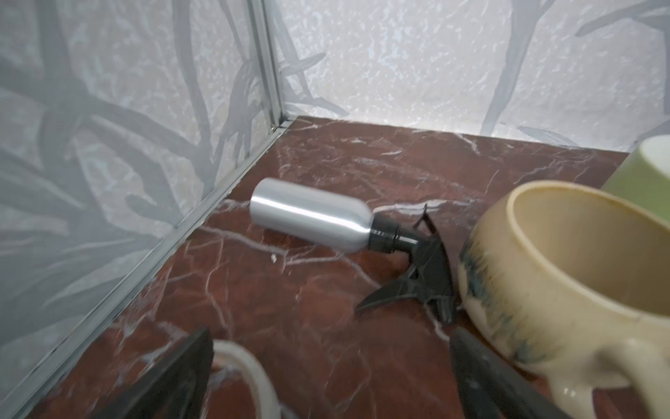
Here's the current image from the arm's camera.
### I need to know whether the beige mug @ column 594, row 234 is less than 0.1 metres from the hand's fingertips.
no

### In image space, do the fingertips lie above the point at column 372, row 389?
yes

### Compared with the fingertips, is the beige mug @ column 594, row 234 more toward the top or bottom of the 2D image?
top

